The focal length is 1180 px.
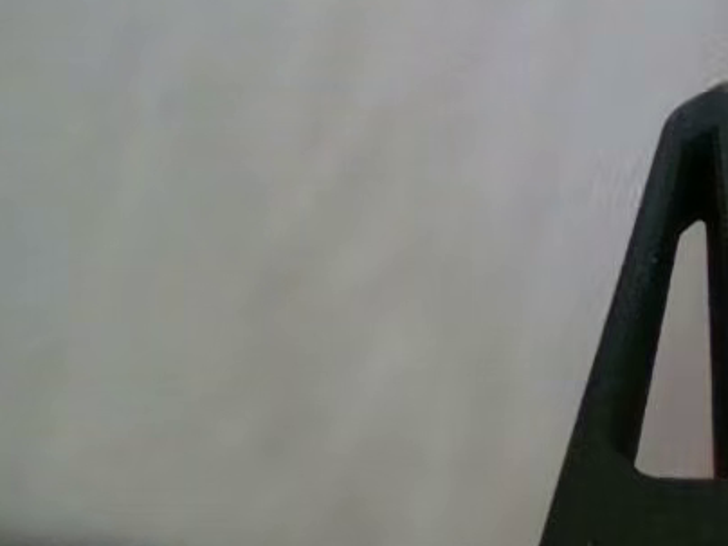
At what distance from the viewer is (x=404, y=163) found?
61.8 centimetres

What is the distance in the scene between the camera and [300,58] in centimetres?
61.8

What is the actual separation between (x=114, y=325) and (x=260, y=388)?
7.5 centimetres

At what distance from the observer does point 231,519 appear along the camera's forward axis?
24.10 inches

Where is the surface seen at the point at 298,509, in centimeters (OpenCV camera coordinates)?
(-2.8, 11.5, 61.3)

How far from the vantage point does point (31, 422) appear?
0.612 meters

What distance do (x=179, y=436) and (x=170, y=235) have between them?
0.322 feet

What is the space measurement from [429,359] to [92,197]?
0.182 meters

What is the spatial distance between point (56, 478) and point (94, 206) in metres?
0.130

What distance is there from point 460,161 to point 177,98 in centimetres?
14.3

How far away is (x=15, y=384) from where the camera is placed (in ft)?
2.011

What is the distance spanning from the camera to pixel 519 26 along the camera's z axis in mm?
620

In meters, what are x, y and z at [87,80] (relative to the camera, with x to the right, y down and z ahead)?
(-0.130, -0.096, 0.616)

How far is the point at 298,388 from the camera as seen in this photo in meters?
0.614

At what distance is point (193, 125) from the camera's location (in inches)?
24.28

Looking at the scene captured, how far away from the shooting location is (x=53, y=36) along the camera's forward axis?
617 mm

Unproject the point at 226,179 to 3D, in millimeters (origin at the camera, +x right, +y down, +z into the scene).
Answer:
(-65, -48, 616)
